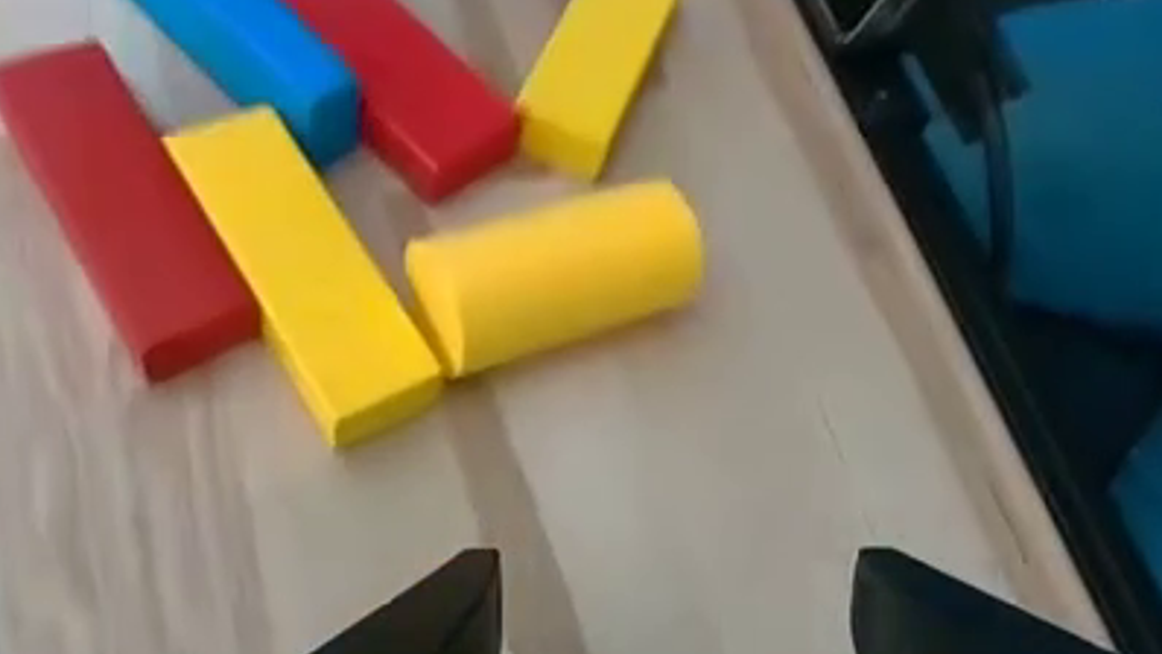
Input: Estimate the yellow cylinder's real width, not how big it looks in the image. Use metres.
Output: 0.028
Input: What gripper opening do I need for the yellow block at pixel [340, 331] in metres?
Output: 0.025
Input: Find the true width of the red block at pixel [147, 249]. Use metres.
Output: 0.024
